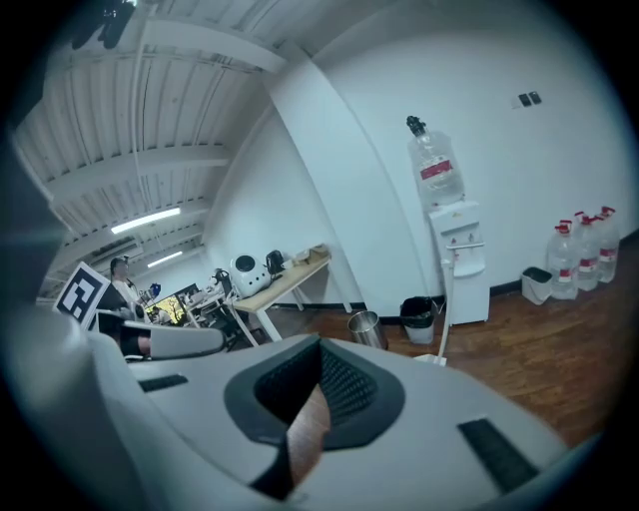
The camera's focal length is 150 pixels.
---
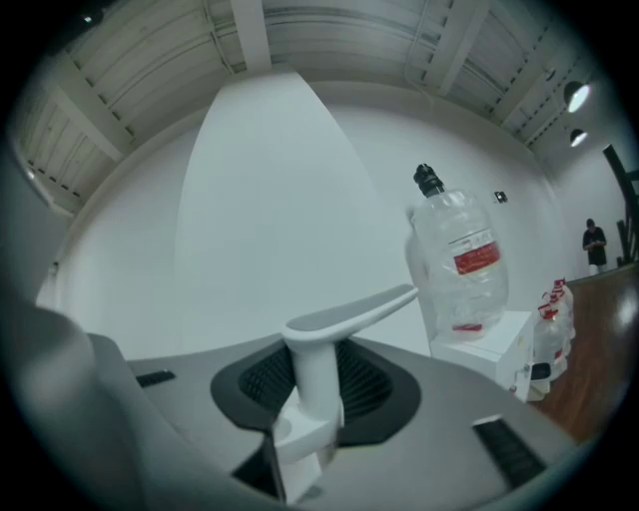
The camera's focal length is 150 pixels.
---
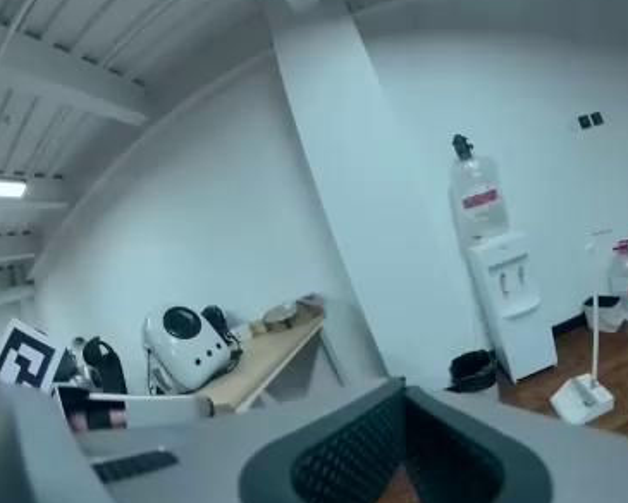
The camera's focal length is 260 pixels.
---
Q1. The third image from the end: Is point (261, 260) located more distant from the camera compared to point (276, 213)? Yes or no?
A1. Yes.

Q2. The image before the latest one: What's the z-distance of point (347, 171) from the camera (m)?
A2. Approx. 0.4 m.

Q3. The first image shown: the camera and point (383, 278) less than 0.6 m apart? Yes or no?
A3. No.

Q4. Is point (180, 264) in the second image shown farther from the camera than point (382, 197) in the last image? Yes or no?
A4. No.

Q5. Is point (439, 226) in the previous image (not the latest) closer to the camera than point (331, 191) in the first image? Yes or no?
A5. Yes.

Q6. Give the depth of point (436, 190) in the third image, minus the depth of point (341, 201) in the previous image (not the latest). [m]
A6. 1.1 m.

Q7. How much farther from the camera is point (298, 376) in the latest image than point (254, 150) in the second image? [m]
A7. 1.6 m.

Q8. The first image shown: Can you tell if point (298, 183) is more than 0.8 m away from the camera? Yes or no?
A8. Yes.

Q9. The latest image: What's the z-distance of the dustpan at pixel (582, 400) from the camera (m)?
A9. Approx. 0.7 m.

